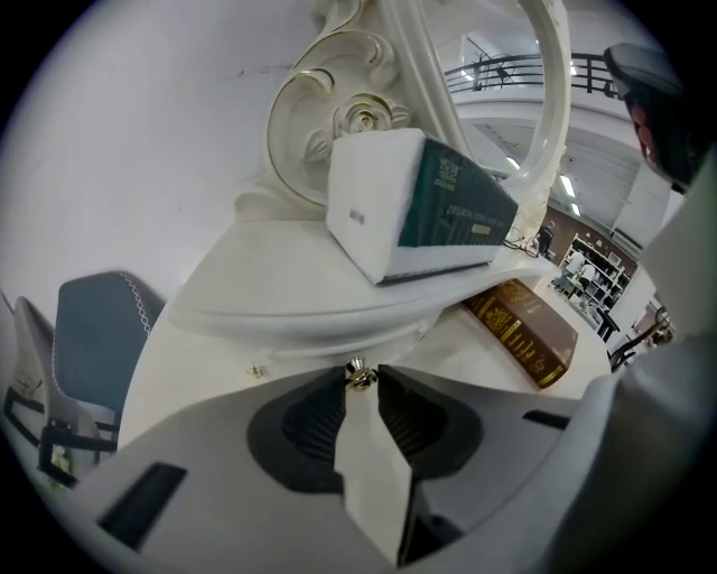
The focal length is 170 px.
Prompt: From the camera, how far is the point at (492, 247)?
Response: About 13.1cm

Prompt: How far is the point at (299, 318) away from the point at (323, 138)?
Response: About 16.2cm

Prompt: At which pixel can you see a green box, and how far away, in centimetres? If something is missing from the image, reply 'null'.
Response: (447, 213), 7.6cm

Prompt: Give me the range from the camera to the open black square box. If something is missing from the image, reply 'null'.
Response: null

